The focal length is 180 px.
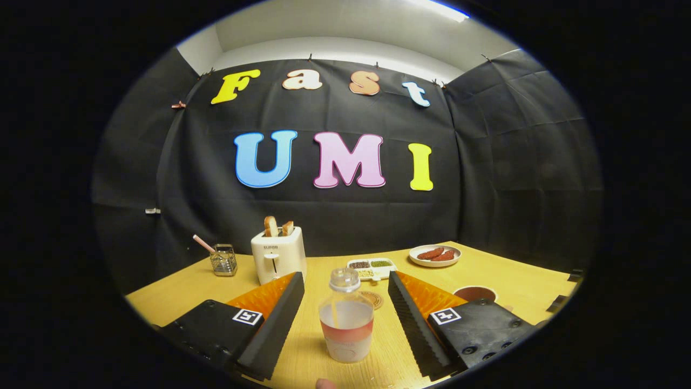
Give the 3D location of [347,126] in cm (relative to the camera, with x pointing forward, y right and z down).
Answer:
(78.4, -1.6, -41.7)

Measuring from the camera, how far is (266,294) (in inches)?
3.81

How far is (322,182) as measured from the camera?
0.74 metres

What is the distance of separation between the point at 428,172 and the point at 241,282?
39.35 inches

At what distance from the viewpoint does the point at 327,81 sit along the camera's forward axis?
0.77 m

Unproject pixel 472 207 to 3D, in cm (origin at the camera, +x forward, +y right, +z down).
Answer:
(92.2, 75.9, 4.5)

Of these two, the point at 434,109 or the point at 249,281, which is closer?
the point at 249,281

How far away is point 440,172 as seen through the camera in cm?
92.5

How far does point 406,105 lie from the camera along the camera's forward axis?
89.5cm

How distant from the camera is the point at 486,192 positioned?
2.774 ft

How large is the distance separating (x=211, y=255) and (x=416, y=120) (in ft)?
3.99

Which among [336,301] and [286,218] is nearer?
[336,301]

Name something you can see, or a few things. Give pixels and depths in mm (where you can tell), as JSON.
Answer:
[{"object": "white toaster", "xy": [278, 255], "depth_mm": 348}, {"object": "small glass jar", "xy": [223, 260]}, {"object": "small white divided tray", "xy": [372, 267], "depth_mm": 508}, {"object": "bottle", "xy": [346, 322], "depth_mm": 144}, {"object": "white plate", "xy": [435, 255], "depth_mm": 552}, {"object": "brown cup", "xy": [475, 294]}]

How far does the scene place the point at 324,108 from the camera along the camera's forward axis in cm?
75.9

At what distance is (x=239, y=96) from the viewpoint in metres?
0.64

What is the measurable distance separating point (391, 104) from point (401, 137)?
262 mm

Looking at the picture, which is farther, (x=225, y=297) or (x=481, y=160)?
(x=481, y=160)

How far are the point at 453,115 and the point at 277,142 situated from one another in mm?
1206
